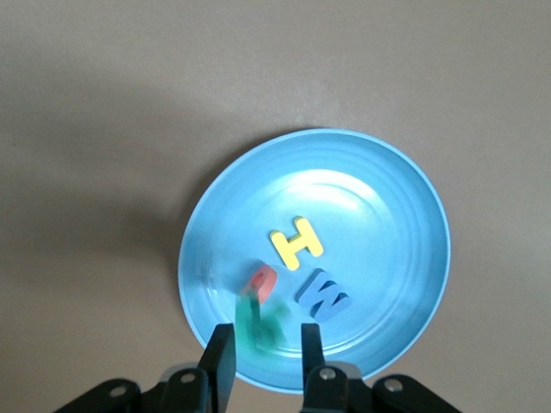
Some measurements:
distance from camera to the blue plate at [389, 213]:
285 millimeters
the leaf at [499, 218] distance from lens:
Not found
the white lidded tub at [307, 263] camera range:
Not in frame
